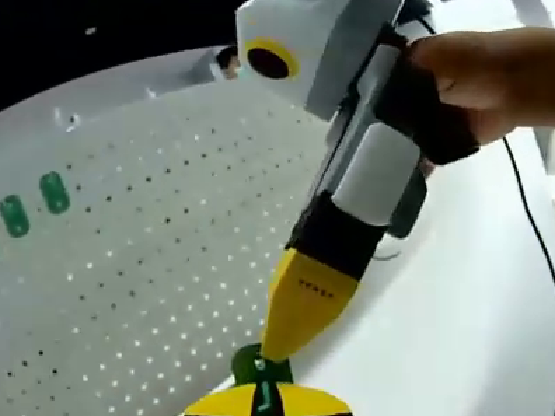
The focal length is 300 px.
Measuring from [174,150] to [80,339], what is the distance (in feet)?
0.788

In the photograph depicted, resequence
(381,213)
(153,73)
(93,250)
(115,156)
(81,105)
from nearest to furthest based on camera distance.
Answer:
(381,213) → (93,250) → (115,156) → (81,105) → (153,73)

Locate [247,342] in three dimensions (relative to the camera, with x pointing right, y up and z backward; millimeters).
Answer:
(-39, -179, -368)

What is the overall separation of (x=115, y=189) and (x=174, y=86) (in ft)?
10.138

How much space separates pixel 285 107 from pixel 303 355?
14.34 inches

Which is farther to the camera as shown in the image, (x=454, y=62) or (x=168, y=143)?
(x=168, y=143)

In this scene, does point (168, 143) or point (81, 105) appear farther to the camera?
point (81, 105)

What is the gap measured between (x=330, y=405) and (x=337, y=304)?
3.3 cm

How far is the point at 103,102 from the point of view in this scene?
2450 millimetres

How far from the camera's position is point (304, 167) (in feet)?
1.518

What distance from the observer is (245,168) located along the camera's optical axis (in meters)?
0.394

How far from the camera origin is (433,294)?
36.0 centimetres

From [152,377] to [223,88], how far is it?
0.382m

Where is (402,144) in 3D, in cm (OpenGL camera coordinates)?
(3.7, 2.0, -8.2)

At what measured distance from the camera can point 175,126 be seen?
1.106ft

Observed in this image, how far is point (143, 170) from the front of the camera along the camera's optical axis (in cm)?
30.8

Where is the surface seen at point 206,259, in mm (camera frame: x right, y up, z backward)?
(-85, -61, -346)

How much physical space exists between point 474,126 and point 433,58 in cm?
5.5

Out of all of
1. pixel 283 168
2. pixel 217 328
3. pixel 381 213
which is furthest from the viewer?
pixel 283 168

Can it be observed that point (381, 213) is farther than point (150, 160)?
No

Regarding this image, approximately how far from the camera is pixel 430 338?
0.289m

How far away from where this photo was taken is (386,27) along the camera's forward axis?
10.2cm

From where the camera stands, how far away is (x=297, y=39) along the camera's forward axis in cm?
11.3
